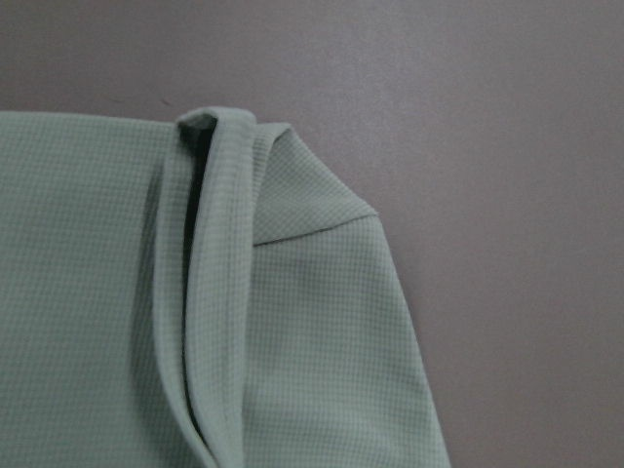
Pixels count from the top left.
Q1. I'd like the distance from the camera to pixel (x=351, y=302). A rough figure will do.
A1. Maybe 7 in.

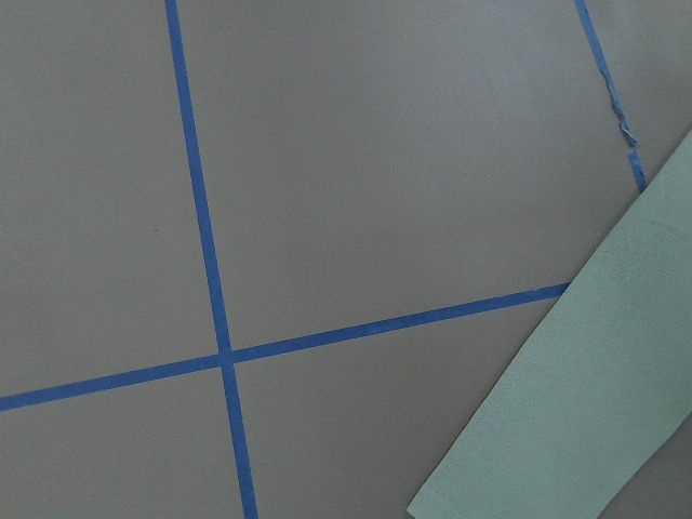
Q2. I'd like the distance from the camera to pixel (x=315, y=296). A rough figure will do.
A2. Maybe 16 in.

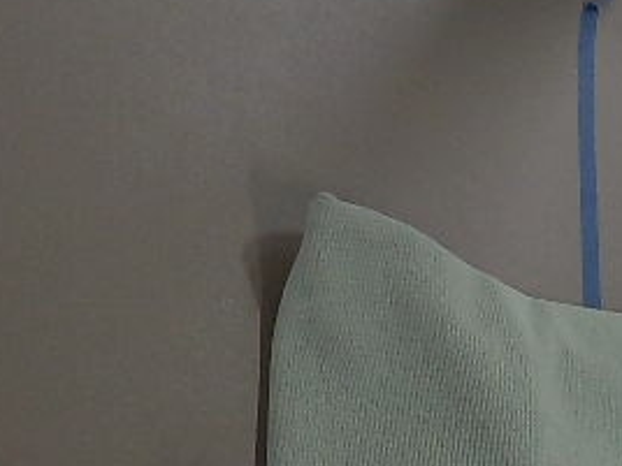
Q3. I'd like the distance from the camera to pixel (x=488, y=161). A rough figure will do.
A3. Maybe 18 in.

